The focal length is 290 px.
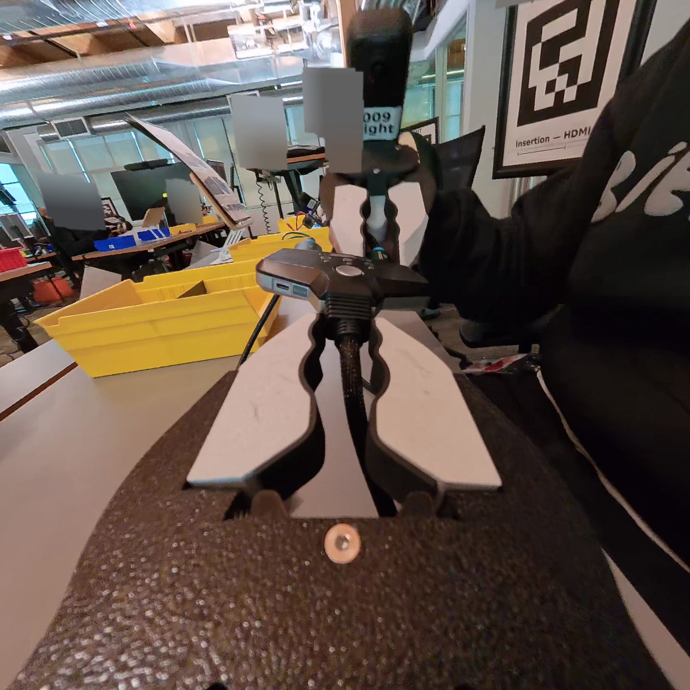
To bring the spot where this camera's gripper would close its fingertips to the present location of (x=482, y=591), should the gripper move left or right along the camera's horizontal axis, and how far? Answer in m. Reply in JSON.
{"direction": "right", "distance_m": 0.021}

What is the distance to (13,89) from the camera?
164.41 inches

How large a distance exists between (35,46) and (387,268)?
7.084 m

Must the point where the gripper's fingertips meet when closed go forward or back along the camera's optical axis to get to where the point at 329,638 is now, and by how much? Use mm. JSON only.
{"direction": "back", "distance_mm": 104}

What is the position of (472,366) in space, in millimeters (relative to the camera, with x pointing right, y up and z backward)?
(212, -36, -481)

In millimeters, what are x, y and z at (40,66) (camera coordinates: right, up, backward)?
(-4279, 3920, -4072)

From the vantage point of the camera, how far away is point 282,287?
158mm

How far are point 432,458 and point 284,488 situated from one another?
0.036m

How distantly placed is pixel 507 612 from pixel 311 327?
0.310 ft

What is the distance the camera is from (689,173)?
0.687 ft

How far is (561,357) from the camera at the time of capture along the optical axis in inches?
12.04

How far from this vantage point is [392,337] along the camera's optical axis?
0.359ft

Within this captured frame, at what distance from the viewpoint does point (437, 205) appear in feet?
1.084

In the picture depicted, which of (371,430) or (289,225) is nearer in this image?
(371,430)

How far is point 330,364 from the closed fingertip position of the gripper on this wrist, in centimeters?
24.1

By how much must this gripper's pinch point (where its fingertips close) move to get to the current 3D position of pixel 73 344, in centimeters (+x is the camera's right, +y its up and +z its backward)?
(-38.1, -1.0, -26.3)

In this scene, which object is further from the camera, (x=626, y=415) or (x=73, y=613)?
(x=626, y=415)

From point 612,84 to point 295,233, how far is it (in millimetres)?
765

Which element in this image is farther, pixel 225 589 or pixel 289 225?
pixel 289 225

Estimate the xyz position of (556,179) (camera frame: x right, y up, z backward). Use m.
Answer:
(0.252, 0.197, -0.345)

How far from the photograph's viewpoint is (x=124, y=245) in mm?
2950

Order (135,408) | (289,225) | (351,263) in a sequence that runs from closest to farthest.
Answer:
1. (351,263)
2. (135,408)
3. (289,225)

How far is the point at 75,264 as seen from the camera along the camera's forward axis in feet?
10.049

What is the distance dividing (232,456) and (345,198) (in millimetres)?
218

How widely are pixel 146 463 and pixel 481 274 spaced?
0.385 meters

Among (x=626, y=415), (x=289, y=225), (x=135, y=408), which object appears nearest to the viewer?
(x=626, y=415)

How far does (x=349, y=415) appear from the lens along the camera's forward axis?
0.112 metres
